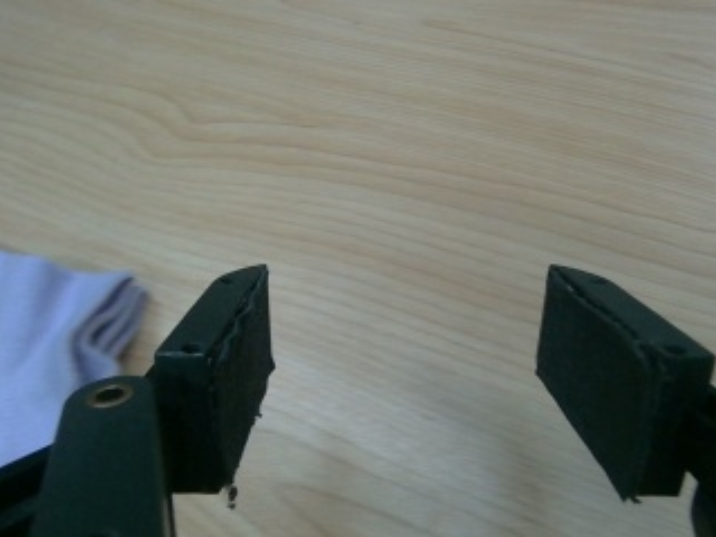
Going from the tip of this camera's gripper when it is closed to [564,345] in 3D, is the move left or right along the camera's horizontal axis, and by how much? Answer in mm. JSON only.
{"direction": "right", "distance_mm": 29}

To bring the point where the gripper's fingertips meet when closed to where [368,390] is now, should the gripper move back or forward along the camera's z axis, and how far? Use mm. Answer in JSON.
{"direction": "forward", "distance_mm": 26}

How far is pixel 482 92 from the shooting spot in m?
0.21

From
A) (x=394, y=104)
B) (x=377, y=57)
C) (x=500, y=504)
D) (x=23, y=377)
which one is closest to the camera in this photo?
(x=500, y=504)

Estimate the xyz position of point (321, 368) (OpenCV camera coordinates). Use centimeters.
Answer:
(-1.1, 2.9, 14.4)

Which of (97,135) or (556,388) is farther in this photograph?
(97,135)

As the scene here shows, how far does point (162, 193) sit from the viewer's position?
0.648 ft

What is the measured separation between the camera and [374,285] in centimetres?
15.8

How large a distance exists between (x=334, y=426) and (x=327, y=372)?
0.053 ft

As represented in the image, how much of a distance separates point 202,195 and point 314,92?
0.07 m

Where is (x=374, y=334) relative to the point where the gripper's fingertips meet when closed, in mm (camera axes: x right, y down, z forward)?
(-5, 14, 36)

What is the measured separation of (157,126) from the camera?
22.5 cm

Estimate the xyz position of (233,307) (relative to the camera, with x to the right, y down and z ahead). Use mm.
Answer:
(-21, 7, 82)

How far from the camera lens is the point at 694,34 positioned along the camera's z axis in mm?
213

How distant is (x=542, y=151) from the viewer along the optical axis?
0.601 ft

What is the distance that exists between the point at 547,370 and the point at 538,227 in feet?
0.23

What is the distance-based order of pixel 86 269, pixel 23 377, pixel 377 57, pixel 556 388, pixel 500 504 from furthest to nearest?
pixel 377 57
pixel 86 269
pixel 23 377
pixel 500 504
pixel 556 388

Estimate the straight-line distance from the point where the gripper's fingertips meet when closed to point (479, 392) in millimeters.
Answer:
42

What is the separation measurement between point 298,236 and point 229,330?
0.10 metres

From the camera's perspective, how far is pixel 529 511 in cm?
11.5

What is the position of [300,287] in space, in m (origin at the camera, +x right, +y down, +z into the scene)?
(-0.019, 0.006, 0.162)

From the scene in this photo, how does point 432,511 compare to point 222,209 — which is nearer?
point 432,511

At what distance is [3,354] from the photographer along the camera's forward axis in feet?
0.52

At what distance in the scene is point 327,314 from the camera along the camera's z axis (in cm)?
15.4

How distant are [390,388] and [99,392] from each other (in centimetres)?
8.5

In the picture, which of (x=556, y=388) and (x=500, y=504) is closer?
(x=556, y=388)

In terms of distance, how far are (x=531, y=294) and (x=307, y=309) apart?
0.230 feet
